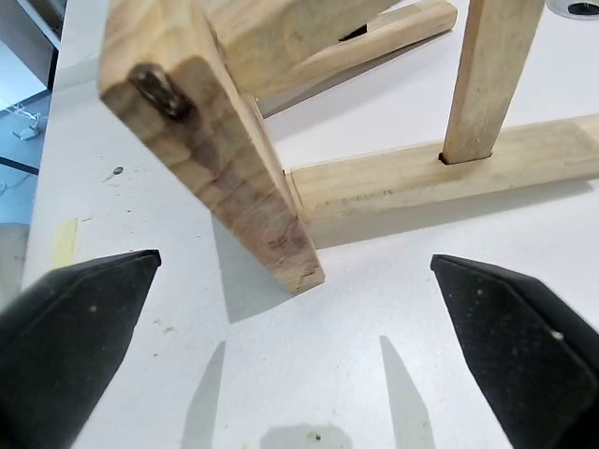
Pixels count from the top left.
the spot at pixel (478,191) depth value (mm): 163
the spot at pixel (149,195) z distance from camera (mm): 230
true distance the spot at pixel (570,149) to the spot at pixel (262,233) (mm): 180
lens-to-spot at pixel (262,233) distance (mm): 116
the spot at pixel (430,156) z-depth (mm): 166
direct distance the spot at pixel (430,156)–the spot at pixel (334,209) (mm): 65
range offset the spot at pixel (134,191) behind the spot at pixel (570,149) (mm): 78
